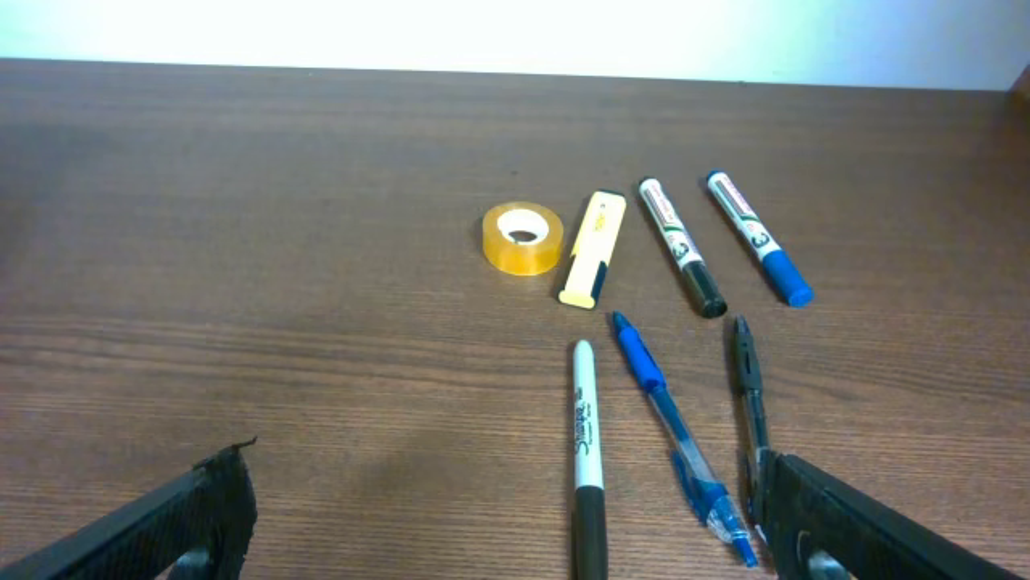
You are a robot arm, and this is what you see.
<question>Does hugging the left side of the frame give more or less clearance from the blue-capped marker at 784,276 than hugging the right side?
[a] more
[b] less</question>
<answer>[a]</answer>
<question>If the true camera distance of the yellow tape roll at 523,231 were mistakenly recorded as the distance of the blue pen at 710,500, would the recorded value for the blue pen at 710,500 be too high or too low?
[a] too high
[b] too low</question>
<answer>[a]</answer>
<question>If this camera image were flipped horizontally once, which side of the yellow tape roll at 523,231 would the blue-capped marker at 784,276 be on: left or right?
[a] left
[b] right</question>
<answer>[a]</answer>
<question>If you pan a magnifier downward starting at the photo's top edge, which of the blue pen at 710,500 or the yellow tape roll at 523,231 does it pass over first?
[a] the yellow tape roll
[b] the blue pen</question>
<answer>[a]</answer>
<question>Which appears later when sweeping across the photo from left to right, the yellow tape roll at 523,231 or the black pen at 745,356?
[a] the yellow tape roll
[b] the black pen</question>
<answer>[b]</answer>
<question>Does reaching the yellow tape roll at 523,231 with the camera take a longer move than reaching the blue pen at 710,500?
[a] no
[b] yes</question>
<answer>[b]</answer>
